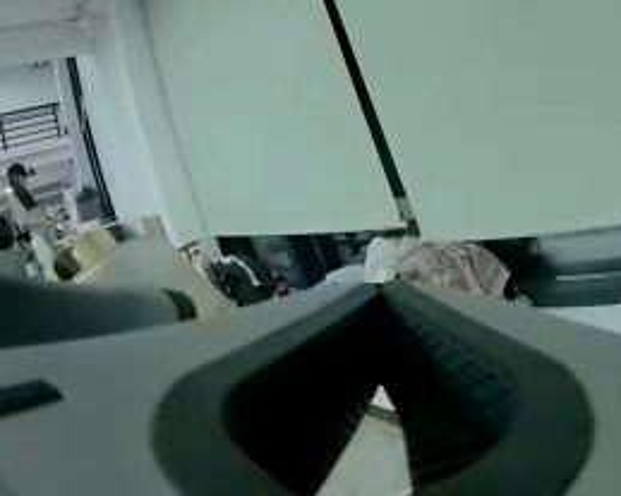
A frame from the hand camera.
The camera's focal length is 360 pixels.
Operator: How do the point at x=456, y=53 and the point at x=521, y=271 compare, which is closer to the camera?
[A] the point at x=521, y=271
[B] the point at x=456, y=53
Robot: B
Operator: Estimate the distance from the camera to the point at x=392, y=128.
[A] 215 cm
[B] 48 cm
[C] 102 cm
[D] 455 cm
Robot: C
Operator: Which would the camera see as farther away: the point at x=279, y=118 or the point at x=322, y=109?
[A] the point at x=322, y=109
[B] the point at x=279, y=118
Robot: B
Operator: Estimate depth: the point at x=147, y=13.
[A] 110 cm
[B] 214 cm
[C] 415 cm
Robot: B
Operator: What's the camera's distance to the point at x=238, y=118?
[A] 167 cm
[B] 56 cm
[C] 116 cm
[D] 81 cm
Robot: A
